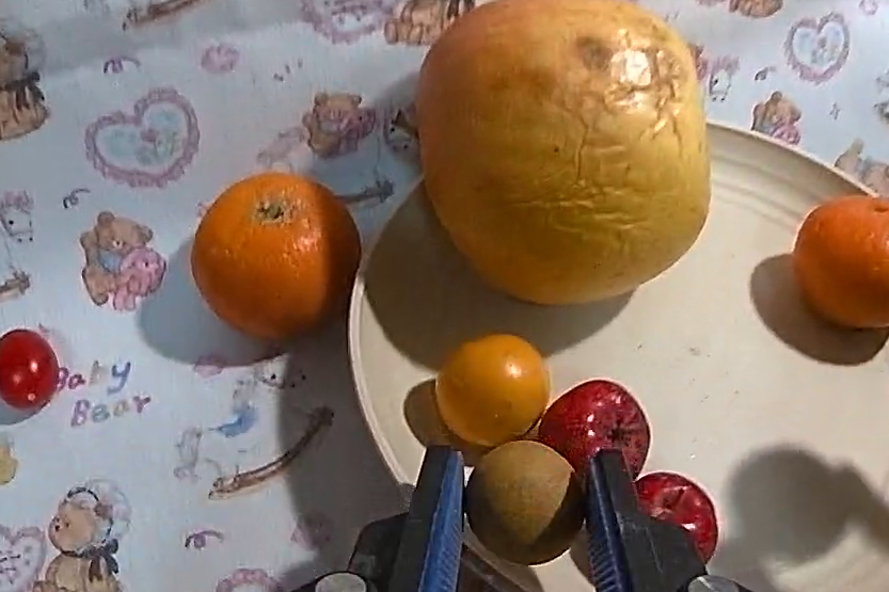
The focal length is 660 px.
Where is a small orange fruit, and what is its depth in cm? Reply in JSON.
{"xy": [491, 387], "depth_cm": 15.0}
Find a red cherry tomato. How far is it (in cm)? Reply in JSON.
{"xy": [21, 369], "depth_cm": 15.3}
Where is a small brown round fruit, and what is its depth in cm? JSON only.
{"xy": [526, 504], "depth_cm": 11.5}
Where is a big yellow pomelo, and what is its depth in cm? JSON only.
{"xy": [569, 146], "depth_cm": 14.0}
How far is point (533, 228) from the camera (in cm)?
15.0
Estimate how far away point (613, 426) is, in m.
0.147
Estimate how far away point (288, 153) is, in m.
0.192
